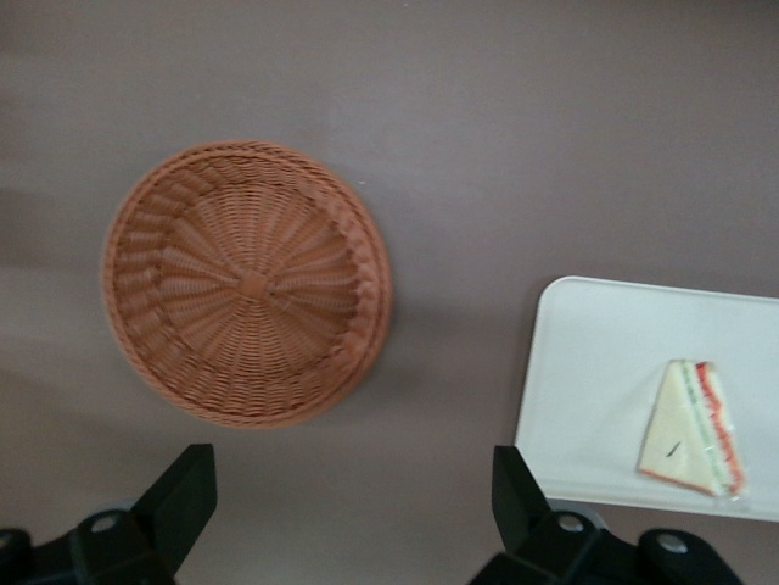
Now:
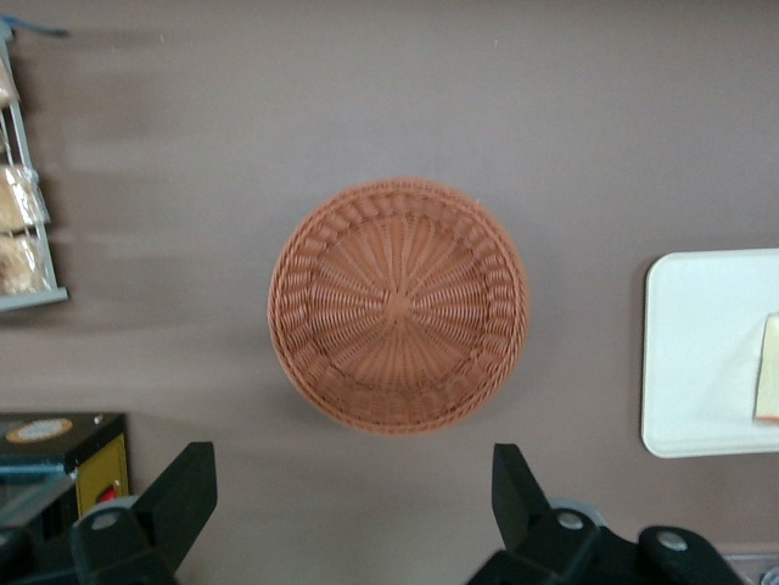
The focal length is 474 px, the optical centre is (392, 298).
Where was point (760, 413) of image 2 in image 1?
[643, 466]
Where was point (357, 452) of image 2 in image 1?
[200, 436]
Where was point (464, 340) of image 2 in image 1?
[325, 334]
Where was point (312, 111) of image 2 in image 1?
[189, 53]
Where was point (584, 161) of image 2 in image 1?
[488, 157]
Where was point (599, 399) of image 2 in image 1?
[470, 422]
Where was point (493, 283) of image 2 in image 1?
[360, 276]
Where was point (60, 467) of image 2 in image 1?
out of view
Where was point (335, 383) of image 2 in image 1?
[176, 358]
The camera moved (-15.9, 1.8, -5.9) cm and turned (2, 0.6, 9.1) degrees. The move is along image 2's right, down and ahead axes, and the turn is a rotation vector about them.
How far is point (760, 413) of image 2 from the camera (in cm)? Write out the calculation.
Same point in image 1: (643, 466)
Lens distortion: small
Without the rotation = (643, 466) rotated by (-2, -0.6, -9.1) degrees = (664, 442)
Parallax in x = 664 − 760 = -96 px
Pixels from centre = 664 − 392 = 272 px
Depth = (focal length × move right − pixels from centre × move ahead) ÷ parallax = (474 × (-15.9) − 272 × (-5.9)) ÷ (-96) = (-7536.6 − (-1604.8)) ÷ (-96) = -5931.8 ÷ (-96) = 61.8 cm
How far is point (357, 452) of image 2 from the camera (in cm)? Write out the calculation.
Same point in image 1: (200, 436)
Lens distortion: small
Without the rotation = (200, 436) rotated by (-2, -0.6, -9.1) degrees = (218, 484)
Parallax in x = 218 − 357 = -139 px
Pixels from centre = 218 − 392 = -174 px
Depth = (focal length × move right − pixels from centre × move ahead) ÷ parallax = (474 × (-15.9) − (-174) × (-5.9)) ÷ (-139) = (-7536.6 − 1026.6) ÷ (-139) = -8563.2 ÷ (-139) = 61.6 cm
